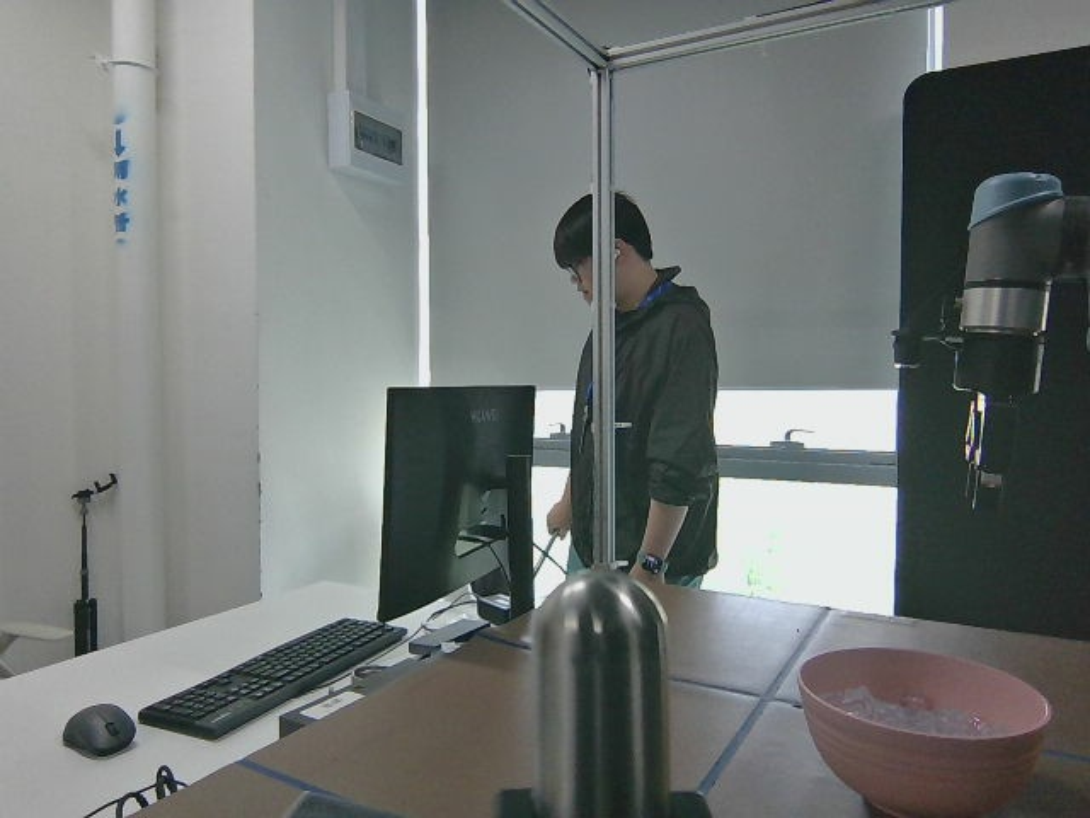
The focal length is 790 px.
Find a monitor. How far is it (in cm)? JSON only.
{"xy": [460, 442], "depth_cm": 122.0}
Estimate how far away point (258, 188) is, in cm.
227.2
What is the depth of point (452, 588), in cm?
122.9
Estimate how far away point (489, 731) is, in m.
0.815
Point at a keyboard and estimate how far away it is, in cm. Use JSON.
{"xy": [229, 699], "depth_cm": 110.0}
